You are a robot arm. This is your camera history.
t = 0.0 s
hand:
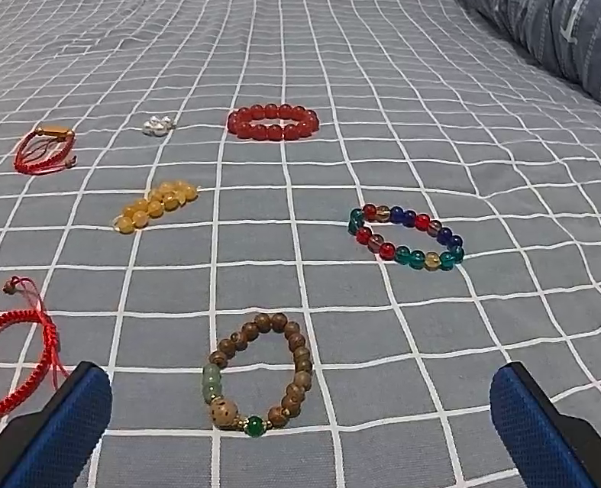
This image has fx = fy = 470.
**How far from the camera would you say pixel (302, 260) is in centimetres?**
28.0

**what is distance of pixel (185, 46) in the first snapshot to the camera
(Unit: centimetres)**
63.6

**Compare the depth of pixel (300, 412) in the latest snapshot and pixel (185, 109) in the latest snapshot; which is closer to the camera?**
pixel (300, 412) in the latest snapshot

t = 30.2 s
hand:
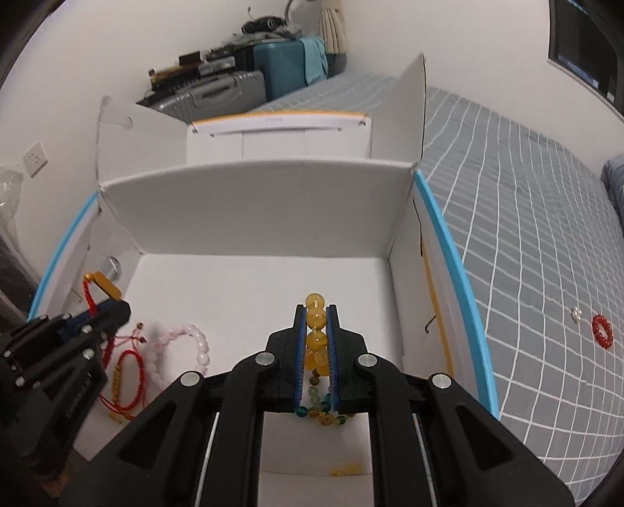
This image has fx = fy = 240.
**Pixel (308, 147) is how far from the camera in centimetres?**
38.5

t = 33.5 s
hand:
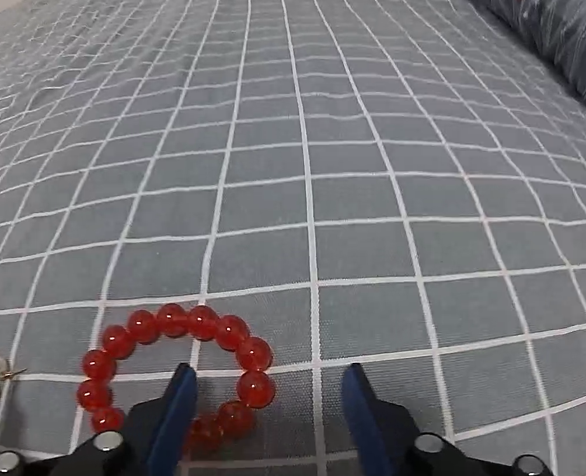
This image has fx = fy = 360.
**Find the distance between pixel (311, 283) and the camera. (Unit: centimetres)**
16.0

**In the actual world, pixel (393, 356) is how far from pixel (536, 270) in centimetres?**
10.0

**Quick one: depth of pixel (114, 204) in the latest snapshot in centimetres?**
19.7

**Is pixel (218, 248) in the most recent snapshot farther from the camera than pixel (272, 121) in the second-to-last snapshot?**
no

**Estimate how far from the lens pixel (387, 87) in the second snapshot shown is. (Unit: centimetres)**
80.2

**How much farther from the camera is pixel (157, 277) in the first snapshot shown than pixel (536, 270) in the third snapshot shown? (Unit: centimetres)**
9.8

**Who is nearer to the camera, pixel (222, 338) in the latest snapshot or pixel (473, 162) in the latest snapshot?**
pixel (222, 338) in the latest snapshot

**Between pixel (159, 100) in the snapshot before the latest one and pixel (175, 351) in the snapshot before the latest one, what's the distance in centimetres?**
76.7

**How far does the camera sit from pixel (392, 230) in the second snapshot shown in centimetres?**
23.2

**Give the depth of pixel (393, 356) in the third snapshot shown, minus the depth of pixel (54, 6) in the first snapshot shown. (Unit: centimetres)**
-69.9

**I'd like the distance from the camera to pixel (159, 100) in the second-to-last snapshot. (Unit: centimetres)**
52.5

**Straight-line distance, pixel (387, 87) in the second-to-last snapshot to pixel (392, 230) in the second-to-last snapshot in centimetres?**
90.7

